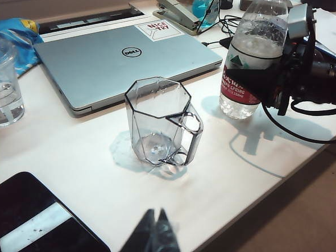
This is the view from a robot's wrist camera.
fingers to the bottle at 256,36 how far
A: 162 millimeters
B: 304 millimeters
B
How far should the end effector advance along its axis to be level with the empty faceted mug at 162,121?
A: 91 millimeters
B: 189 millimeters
B
